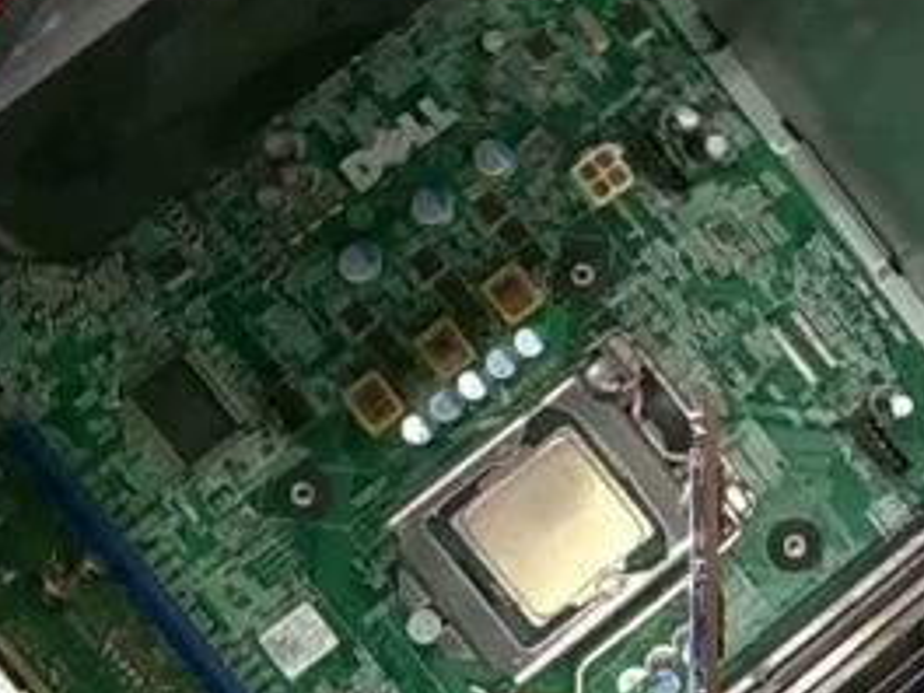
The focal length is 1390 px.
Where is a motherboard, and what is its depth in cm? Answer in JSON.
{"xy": [204, 586], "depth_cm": 29.0}
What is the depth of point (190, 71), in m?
0.196
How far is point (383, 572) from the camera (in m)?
0.294
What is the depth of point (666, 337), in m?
0.301
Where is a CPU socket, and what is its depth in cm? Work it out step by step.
Position in the image: (547, 540)
Edge pixels: (449, 616), (688, 427)
Size in pixels = √((688 − 449)² + (616 − 427)²) = 305 px
Physical size ≈ 6.4 cm
Distance from the camera = focal length × physical size ÷ size in pixels = 1390 × 6.4 ÷ 305 = 29.2 cm
